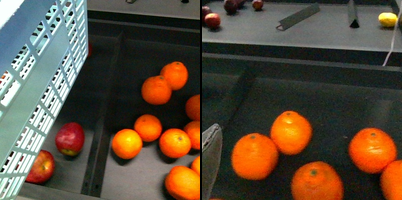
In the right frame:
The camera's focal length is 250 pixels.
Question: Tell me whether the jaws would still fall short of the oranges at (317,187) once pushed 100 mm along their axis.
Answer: Yes.

